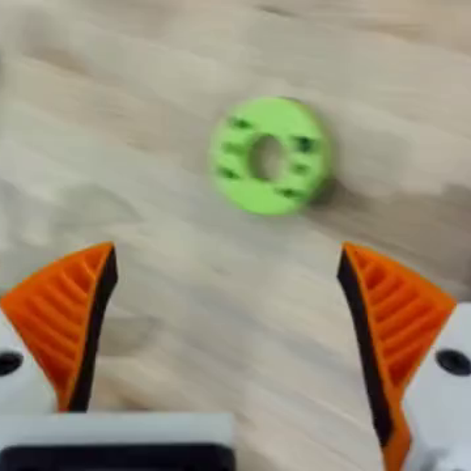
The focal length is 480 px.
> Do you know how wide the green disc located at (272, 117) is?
Around 91 mm
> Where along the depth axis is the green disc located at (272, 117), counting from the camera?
Around 345 mm
